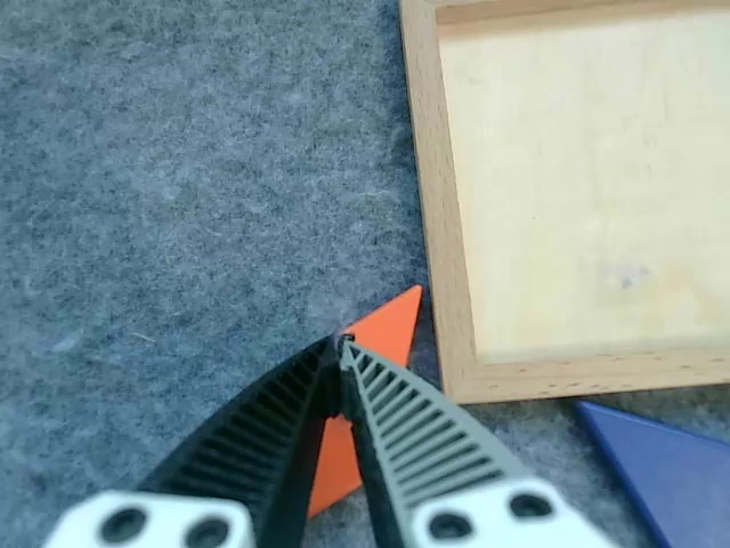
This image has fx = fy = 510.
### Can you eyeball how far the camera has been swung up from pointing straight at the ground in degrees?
11°

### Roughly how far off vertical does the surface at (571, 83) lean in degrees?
89°

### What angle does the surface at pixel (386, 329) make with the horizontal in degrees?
5°

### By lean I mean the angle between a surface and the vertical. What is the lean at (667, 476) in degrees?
88°

